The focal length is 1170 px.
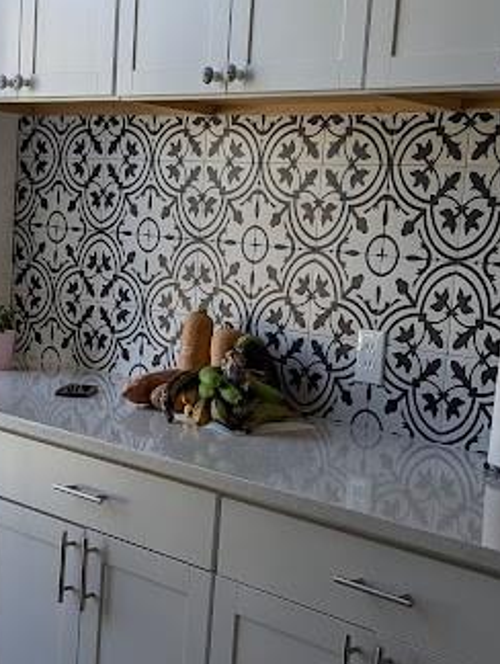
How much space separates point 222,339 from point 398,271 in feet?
1.50

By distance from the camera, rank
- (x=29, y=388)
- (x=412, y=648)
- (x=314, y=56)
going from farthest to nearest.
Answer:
1. (x=29, y=388)
2. (x=314, y=56)
3. (x=412, y=648)

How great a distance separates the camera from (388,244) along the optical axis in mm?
2537

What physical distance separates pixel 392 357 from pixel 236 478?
631 millimetres

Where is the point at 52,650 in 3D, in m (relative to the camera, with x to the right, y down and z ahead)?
(-0.41, 0.66, 2.41)

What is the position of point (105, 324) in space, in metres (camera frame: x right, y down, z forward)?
(-0.40, -0.02, 3.22)

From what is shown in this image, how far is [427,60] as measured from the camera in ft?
6.92

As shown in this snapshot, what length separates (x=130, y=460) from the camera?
7.28ft

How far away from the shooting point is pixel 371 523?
1812mm

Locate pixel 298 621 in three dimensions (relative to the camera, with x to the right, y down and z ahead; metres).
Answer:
(0.08, 0.49, 1.94)

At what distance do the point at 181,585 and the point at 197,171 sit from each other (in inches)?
47.8

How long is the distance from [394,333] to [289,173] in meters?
0.49

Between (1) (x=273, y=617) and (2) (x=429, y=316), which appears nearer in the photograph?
(1) (x=273, y=617)

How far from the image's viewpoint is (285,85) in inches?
92.4

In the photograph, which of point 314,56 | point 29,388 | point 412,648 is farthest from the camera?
point 29,388

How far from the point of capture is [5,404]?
264 centimetres

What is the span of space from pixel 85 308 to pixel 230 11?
1.11m

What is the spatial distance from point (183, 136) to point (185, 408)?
812 millimetres

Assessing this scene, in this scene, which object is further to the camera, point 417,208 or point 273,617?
point 417,208

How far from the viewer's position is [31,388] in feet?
9.53

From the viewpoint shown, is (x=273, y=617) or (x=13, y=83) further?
(x=13, y=83)

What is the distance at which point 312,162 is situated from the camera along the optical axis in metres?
2.70

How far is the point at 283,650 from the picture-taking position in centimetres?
197
